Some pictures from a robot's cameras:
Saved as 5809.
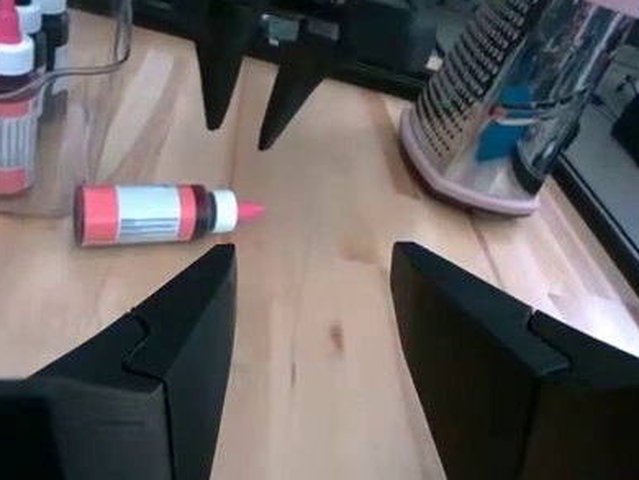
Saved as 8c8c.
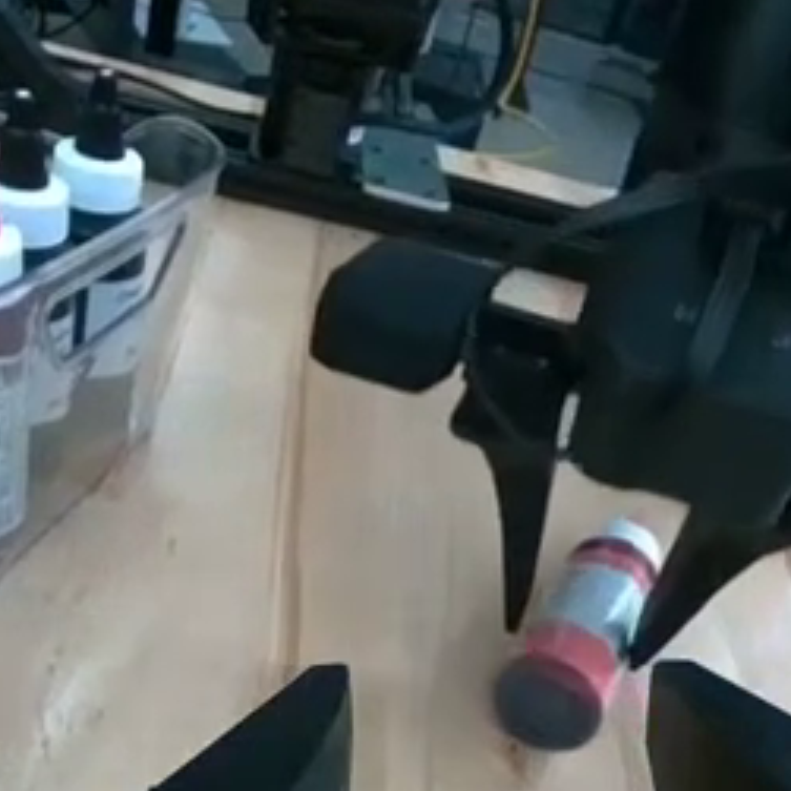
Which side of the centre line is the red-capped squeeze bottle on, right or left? right
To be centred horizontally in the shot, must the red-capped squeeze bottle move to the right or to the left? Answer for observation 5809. right
